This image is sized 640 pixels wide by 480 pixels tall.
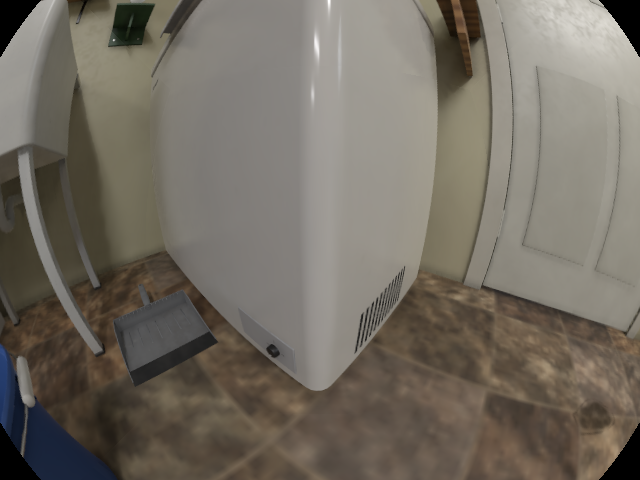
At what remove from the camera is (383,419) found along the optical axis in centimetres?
29.0

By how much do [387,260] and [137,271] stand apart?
956 mm

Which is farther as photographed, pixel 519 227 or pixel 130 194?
pixel 130 194

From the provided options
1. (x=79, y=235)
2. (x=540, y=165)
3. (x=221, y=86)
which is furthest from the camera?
(x=79, y=235)

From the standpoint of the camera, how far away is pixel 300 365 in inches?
11.99

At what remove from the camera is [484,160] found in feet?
1.748

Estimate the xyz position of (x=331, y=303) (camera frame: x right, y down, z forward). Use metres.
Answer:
(0.013, 0.072, 0.246)

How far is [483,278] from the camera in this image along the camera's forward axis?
621 millimetres

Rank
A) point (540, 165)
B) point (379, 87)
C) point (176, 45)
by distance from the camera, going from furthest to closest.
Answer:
point (540, 165)
point (176, 45)
point (379, 87)

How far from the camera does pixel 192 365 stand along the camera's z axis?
1.238 ft

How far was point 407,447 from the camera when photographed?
23.1 cm

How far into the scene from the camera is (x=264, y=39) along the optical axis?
0.167 metres

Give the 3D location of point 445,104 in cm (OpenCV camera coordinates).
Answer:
(41.0, -44.3, 55.0)

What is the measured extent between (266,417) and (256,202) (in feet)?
1.179

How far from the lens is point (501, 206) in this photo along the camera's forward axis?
0.527 meters

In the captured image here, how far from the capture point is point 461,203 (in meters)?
0.627

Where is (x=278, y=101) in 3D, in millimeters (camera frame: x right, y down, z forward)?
(-40, -133, 183)

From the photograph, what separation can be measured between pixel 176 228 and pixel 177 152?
0.796 feet

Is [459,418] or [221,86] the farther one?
[459,418]

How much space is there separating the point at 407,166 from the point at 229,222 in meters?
0.296

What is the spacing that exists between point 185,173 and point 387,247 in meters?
0.421

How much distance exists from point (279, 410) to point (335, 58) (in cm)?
50.0

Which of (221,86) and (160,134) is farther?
(160,134)
